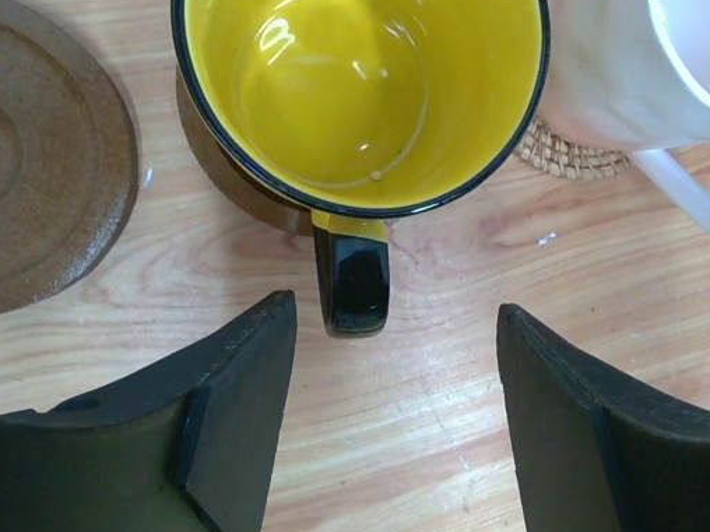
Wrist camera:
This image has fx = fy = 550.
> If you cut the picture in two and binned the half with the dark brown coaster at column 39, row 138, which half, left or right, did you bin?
left
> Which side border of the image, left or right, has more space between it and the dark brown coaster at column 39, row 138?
right
